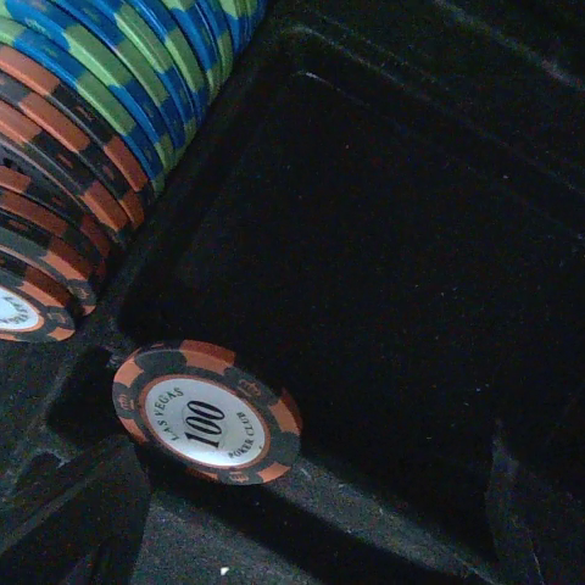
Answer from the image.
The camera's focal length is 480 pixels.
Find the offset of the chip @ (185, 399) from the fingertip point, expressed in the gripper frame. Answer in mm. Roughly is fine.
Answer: 26 mm left, 12 mm up and 4 mm forward
